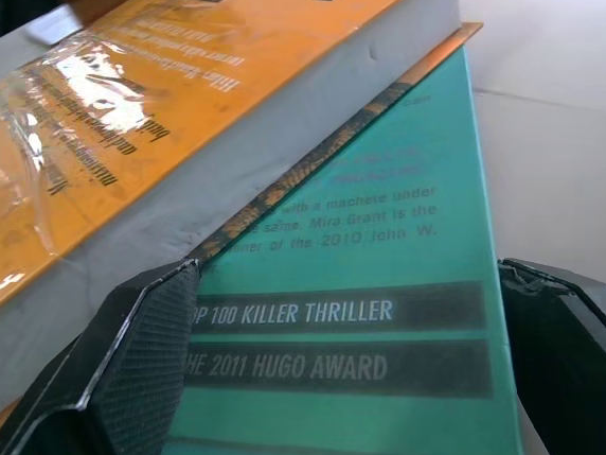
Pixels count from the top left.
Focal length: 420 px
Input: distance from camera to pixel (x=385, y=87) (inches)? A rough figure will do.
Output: Approximately 6 inches.
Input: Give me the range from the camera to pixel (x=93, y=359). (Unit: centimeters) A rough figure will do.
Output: It's roughly 6 centimeters from the lens.
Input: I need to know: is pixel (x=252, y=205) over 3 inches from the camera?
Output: yes
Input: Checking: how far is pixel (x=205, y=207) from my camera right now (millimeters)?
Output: The camera is 113 millimeters from pixel (x=205, y=207).
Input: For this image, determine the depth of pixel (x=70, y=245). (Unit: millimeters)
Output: It's roughly 92 millimeters from the lens.
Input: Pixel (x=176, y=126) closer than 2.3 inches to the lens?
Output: no
